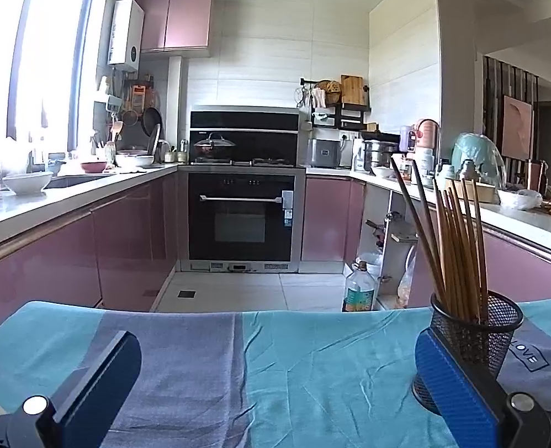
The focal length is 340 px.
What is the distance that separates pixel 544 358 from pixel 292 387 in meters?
0.31

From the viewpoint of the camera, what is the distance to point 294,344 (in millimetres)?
351

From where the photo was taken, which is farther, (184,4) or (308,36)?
(308,36)

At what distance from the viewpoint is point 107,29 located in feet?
6.30

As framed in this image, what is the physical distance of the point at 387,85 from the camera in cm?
240.3

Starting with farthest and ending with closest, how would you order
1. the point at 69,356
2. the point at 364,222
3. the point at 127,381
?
the point at 364,222 → the point at 69,356 → the point at 127,381

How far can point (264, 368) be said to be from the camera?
311mm

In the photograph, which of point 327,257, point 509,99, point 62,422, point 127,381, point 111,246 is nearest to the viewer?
point 62,422

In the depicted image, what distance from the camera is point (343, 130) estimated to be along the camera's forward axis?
2.86 meters

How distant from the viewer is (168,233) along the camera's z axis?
2.24 m

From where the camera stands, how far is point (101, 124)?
206.9 centimetres

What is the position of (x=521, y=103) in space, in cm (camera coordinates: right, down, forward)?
(279.2, -140.7, 295.0)

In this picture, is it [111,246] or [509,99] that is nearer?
[111,246]

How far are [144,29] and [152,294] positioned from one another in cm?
206.9

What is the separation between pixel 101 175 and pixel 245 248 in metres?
1.26

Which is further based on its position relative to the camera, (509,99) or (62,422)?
(509,99)

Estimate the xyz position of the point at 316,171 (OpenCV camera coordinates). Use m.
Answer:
(0.289, -0.371, 2.374)

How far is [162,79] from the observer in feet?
8.54

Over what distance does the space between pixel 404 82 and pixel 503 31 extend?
1.48 m

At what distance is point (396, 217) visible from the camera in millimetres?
1756

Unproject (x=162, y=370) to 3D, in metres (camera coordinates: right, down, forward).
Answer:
(-0.109, 0.139, 0.292)

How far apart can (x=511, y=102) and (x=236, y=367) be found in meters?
4.03

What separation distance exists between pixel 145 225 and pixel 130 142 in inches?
45.36
